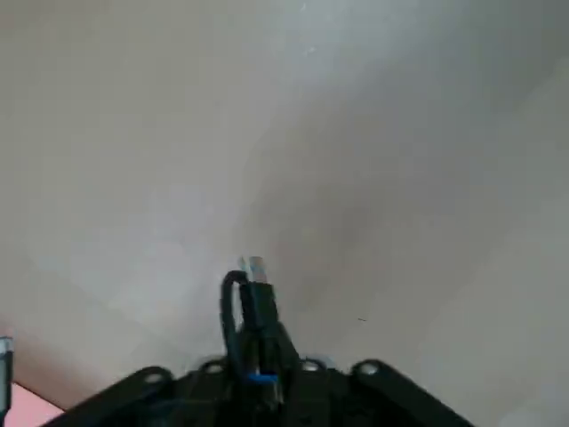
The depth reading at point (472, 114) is 32.7 centimetres.
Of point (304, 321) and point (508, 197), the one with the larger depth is point (304, 321).
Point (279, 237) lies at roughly 37.8 centimetres from the camera.
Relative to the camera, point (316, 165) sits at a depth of 35.3 centimetres.
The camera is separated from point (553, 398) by 40.3 centimetres.
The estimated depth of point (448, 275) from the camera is 37.3 centimetres.
